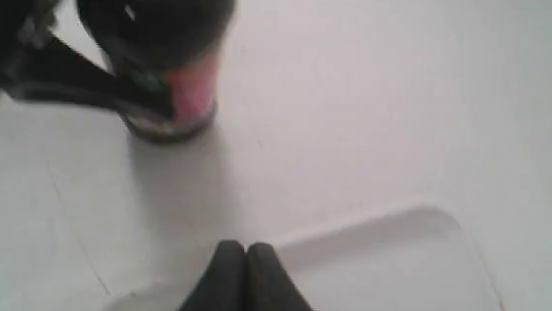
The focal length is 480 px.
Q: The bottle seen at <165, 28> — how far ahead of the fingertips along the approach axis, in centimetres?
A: 9.1 centimetres
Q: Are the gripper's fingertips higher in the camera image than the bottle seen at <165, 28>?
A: no
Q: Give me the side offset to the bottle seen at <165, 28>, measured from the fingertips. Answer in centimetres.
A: 2.9 centimetres left
